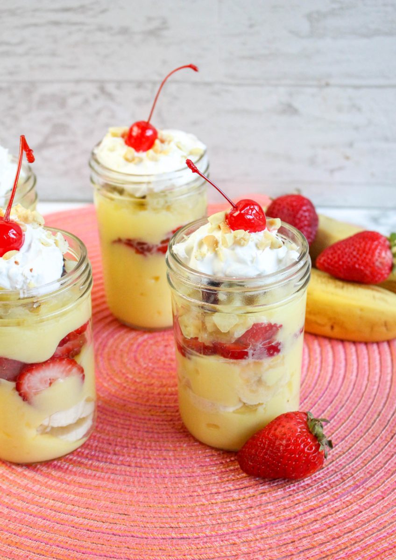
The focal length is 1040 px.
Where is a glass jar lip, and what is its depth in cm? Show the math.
Location: (238, 279)
Edges: (167, 255), (303, 263)
Size in pixels = √((303 - 167)² + (263 - 255)²) = 136 px
True size ≈ 6.7 cm
Depth = focal length × true size / size in pixels = 1040 × 6.7 / 136 = 51.2 cm
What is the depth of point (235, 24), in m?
0.720
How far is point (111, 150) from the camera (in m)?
0.618
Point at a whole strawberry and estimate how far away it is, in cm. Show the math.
Location: (286, 447)
Edges: (239, 464), (324, 435)
Size in pixels = √((324 - 239)² + (464 - 435)²) = 90 px
True size ≈ 4.5 cm
Depth = focal length × true size / size in pixels = 1040 × 4.5 / 90 = 52.0 cm
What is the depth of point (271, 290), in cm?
50.1
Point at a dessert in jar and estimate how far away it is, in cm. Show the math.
Location: (238, 321)
Edges: (231, 448), (242, 199)
Size in pixels = √((242 - 231)² + (448 - 199)²) = 249 px
True size ≈ 12.4 cm
Depth = focal length × true size / size in pixels = 1040 × 12.4 / 249 = 51.8 cm
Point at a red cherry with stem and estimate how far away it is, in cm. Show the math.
Location: (143, 127)
Edges: (133, 147), (186, 64)
Size in pixels = √((186 - 133)² + (147 - 64)²) = 98 px
True size ≈ 5.8 cm
Depth = focal length × true size / size in pixels = 1040 × 5.8 / 98 = 61.6 cm
